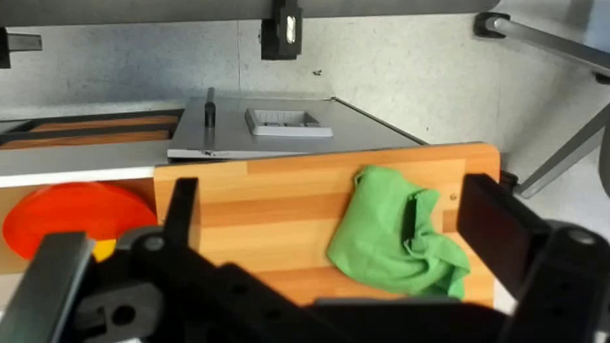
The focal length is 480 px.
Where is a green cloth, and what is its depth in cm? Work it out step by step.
Location: (389, 251)
Endpoints: (346, 213), (468, 262)
Size in the image = √((468 − 346)² + (262 − 213)²) = 131 px
Physical size ≈ 14.9 cm
Depth = focal length × physical size / size in the image = 480 × 14.9 / 131 = 54.6 cm
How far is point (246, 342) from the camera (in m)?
0.084
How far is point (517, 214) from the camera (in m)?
0.133
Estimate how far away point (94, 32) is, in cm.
107.5
